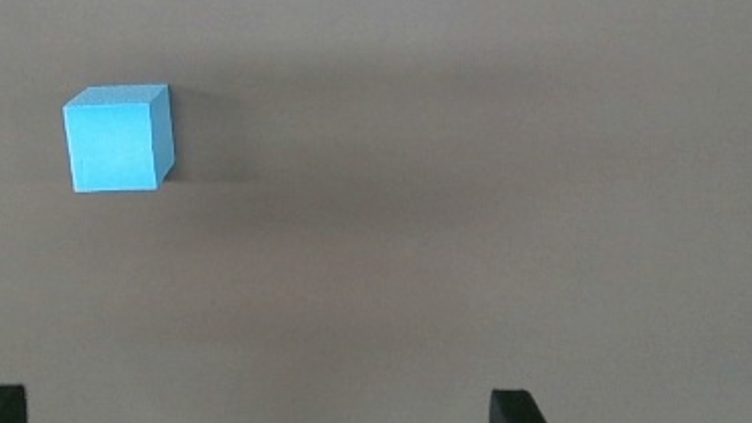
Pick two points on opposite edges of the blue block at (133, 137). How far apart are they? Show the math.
Real size ≈ 7.4 cm
Edges: (68, 141), (173, 136)
Size in pixels = √((173 − 68)² + (141 − 136)²) = 105 px
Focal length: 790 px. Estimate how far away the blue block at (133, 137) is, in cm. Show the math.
Distance = focal length × real size ÷ size in pixels = 790 × 7.4 ÷ 105 = 55.7 cm
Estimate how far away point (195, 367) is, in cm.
64.5
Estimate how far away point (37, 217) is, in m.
0.61
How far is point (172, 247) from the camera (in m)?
0.62
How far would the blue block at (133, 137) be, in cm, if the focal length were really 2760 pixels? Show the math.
Distance = focal length × real size ÷ size in pixels = 2760 × 7.4 ÷ 105 = 194.5 cm
